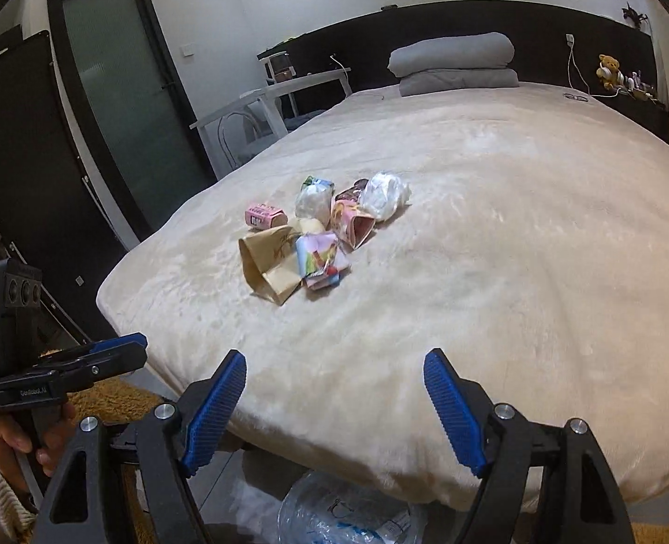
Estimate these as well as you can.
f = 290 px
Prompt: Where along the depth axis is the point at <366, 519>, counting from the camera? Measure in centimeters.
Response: 40.5 centimeters

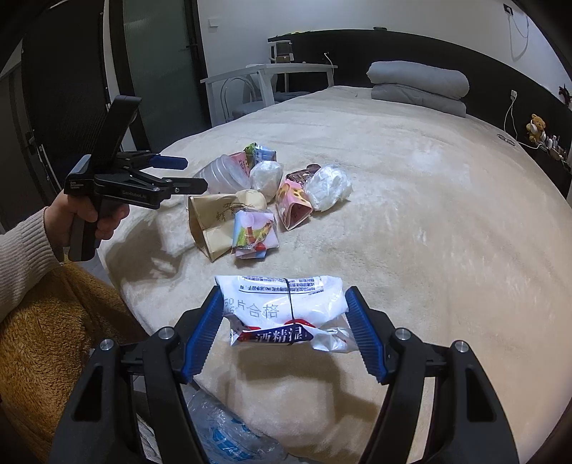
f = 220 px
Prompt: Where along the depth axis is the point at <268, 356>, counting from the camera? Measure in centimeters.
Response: 16.2 centimeters

